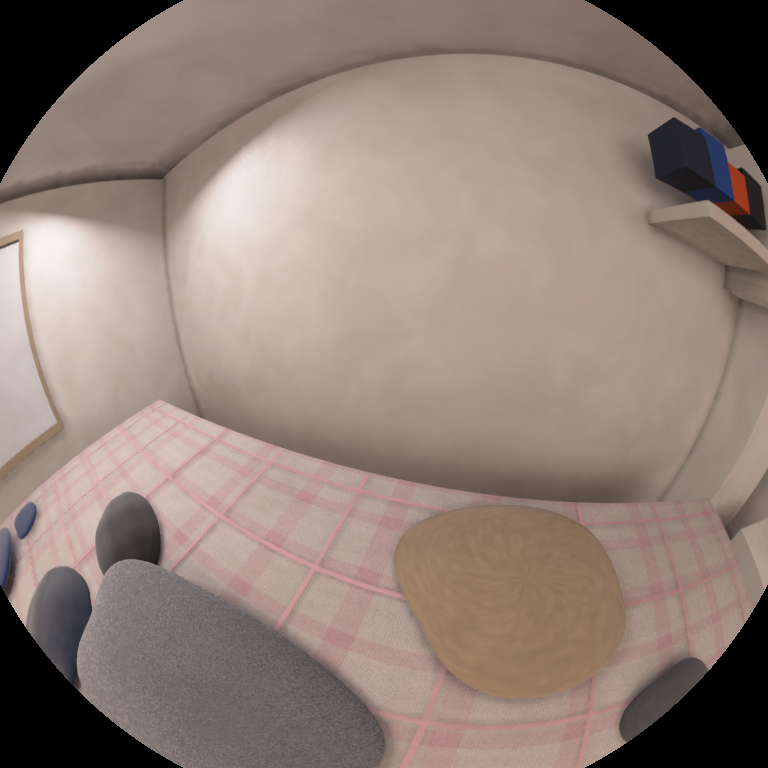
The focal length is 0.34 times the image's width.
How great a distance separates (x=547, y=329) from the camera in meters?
0.952

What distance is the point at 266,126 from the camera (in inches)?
34.00

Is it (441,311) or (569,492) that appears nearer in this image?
(441,311)

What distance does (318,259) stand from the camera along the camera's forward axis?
115.8 cm

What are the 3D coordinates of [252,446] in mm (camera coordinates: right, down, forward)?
(-591, 281, 1050)

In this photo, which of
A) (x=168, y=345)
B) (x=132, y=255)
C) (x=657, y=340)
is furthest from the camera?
(x=168, y=345)

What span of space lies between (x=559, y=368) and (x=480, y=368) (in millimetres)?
380

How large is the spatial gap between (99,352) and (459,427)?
2576 mm

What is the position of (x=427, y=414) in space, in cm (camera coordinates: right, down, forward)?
(22.4, 15.7, 132.8)

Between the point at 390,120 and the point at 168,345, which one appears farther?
the point at 168,345

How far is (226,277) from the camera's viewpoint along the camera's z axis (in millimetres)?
1387

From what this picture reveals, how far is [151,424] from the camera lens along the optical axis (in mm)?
1153

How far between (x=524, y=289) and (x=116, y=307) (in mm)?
2666

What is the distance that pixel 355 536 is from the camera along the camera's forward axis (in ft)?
2.222

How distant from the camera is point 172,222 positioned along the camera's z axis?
1347 mm

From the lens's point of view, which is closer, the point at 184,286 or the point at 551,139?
the point at 551,139

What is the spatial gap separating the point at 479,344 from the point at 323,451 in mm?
1230

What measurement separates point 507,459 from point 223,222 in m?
2.230

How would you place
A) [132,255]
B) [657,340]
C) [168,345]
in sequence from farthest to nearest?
[168,345] → [132,255] → [657,340]

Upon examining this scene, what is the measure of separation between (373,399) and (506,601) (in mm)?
1130

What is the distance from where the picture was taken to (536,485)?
1287 mm

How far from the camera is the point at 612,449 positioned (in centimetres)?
102.9

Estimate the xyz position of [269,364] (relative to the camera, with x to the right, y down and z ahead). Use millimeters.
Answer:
(-730, -124, 1555)
